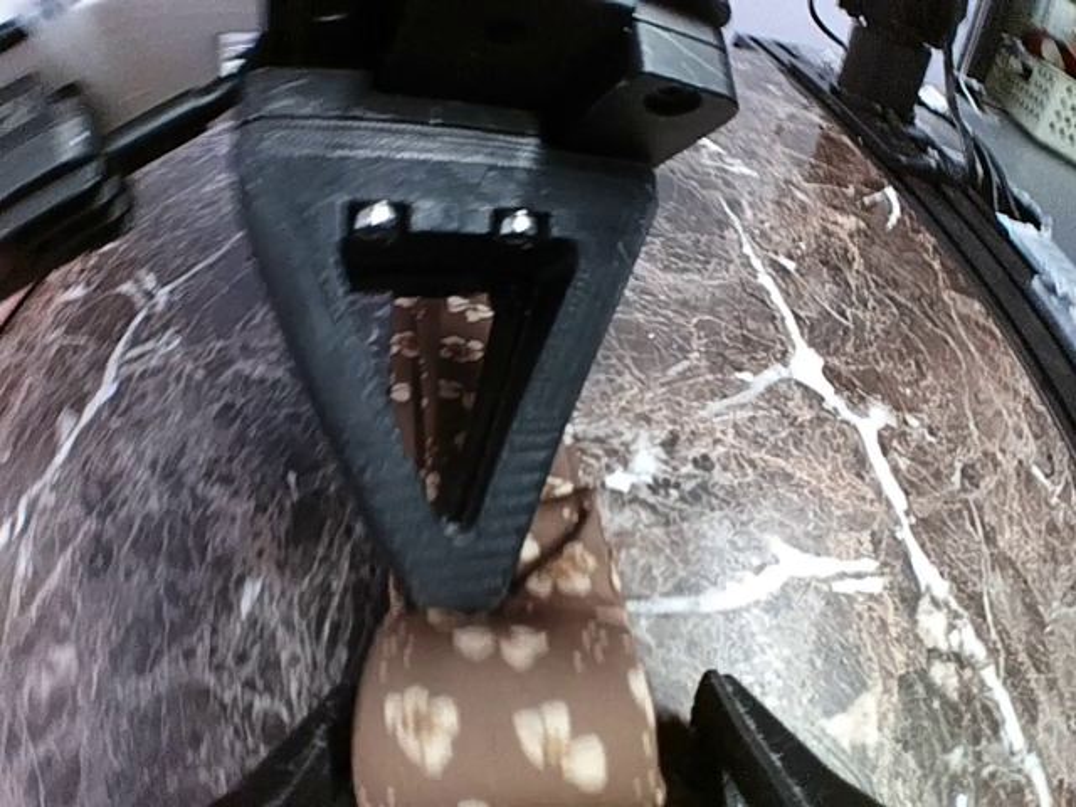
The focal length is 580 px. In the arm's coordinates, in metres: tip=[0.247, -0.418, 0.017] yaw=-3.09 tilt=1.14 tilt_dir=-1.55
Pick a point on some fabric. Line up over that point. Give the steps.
Fabric: at (513, 706)
Spot straight below the gripper: (537, 711)
Gap right in the picture ≈ -0.004 m
Gap up in the picture ≈ -0.004 m
Picture right, in the arm's axes = (cos(yaw), sin(yaw)) = (cos(-3.09), sin(-3.09)) = (-0.999, -0.052)
Picture up, in the arm's axes = (-sin(yaw), cos(yaw)) = (0.052, -0.999)
Move = gap right · picture right + gap up · picture up = -0.004 · (-0.999, -0.052) + (-0.004) · (0.052, -0.999) = (0.004, 0.004) m
New position = tip + move = (0.247, -0.418) + (0.004, 0.004) = (0.251, -0.414) m
Distance to move = √(0.004² + 0.004²) = 0.006 m
Lined up before the move (within 0.02 m)? 0.006 < 0.02, so yes
